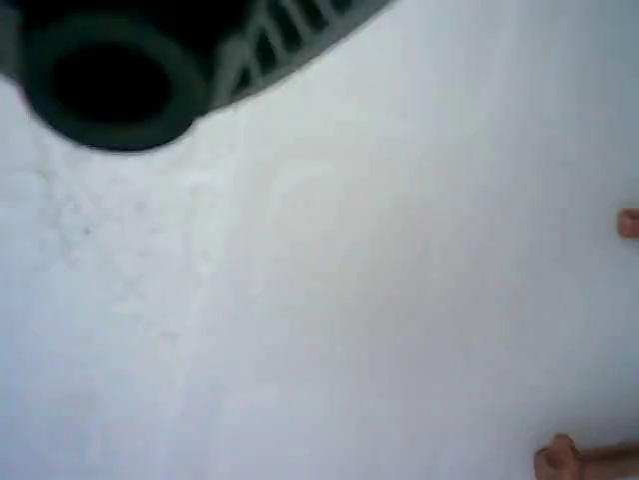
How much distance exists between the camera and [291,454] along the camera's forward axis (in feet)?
0.884

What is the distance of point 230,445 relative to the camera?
10.53 inches

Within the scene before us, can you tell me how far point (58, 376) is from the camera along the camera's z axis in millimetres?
267

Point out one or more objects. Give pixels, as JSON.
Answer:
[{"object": "black sleeve", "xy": [110, 85]}]

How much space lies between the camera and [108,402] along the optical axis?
0.267m

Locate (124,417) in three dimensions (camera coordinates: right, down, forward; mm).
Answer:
(-110, 107, 265)

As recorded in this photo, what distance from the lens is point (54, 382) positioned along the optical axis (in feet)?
0.871

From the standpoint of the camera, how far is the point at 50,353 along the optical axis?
269mm

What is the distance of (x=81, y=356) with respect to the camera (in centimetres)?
27.1

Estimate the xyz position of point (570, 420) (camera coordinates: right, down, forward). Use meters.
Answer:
(0.164, 0.120, 0.291)

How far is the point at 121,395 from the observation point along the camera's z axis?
268 mm
